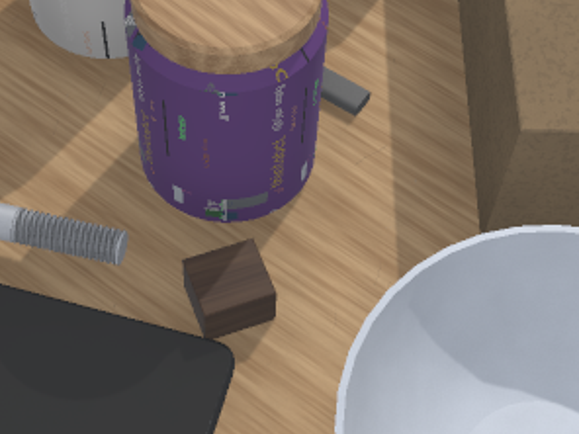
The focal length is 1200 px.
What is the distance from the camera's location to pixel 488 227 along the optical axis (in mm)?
530

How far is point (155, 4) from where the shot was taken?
45.2cm

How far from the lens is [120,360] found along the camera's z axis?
1.629 ft

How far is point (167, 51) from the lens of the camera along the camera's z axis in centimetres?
45.2
